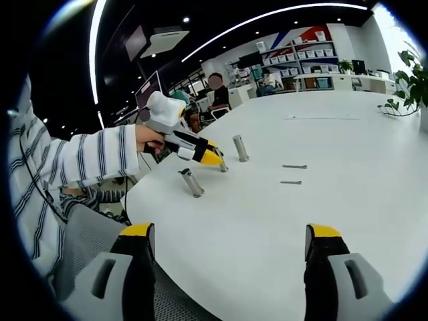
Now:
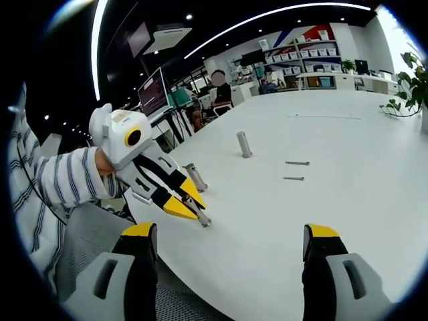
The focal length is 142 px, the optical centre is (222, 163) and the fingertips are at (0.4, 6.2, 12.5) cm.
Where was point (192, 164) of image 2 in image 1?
[188, 169]
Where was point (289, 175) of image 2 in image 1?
[286, 179]
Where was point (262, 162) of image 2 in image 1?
[259, 166]
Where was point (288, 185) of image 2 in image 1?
[285, 189]
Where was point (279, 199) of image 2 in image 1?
[275, 204]
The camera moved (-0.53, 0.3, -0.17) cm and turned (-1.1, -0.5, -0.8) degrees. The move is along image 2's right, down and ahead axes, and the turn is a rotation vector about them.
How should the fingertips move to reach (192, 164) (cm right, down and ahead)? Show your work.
In image 1: (188, 169)
Lens distortion: small
Corrected for the turn = (188, 169) rotated by (1.1, 0.5, 0.8) degrees = (189, 166)
Disparity in x = 189 - 192 = -3 px, too small to triangulate
Depth by eye ≈ 27.9 cm
Right of the camera ≈ -6.1 cm
Down from the camera ≈ 0.2 cm
Offset = (right, down, depth) - fingertips = (-6.1, 0.2, 27.9) - (0.4, 6.2, 12.5) = (-6.5, -6.0, 15.4) cm
Is that point where the fingertips would close? no
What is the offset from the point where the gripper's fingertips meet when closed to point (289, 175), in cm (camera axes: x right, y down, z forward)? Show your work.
In image 1: (286, 179)
Lens distortion: small
Corrected for the turn = (286, 179) rotated by (1.1, 0.5, 0.8) degrees = (287, 177)
Disparity in x = 287 - 289 = -2 px, too small to triangulate
Depth by eye ≈ 24.5 cm
Right of the camera ≈ 12.5 cm
Down from the camera ≈ 2.2 cm
Offset = (right, down, depth) - fingertips = (12.5, 2.2, 24.5) - (0.4, 6.2, 12.5) = (12.1, -4.0, 12.0) cm
Is that point where the fingertips would close? no
